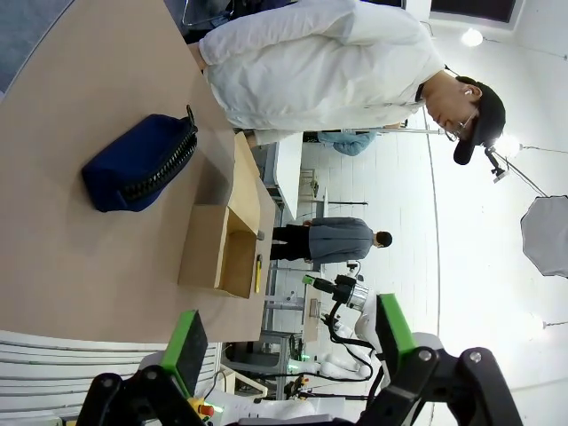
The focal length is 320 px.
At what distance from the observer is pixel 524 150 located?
389.7 centimetres

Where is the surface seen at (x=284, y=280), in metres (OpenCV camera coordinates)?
(-0.037, 0.872, 4.408)

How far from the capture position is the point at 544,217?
4.809 ft

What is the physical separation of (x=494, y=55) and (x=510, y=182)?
242.0cm

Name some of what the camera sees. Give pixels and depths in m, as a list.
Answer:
- pencil case [142,159]: 0.417 m

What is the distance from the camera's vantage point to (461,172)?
14.940 ft

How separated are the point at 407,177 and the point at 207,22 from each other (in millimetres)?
3800

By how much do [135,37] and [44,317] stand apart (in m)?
0.449

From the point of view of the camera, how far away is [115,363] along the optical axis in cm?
59.7

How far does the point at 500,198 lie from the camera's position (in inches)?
165.98

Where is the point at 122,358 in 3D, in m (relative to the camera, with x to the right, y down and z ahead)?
(-0.377, 0.320, 0.619)

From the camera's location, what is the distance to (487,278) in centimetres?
389.6

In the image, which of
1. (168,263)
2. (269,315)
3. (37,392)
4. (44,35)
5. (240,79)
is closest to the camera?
(44,35)

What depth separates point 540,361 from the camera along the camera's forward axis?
316.3cm

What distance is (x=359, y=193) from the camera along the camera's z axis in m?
4.852

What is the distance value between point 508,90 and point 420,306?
3.858m

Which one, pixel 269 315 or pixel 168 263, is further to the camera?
pixel 269 315

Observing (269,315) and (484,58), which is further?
(484,58)
